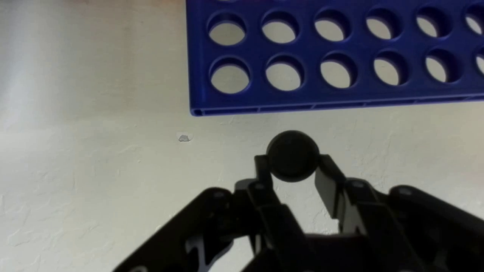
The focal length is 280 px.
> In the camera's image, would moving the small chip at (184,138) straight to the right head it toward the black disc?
yes
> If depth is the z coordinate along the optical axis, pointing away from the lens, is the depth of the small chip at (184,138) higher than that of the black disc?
yes
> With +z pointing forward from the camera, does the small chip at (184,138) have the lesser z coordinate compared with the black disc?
no
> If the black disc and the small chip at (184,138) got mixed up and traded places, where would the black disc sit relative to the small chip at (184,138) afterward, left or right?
left
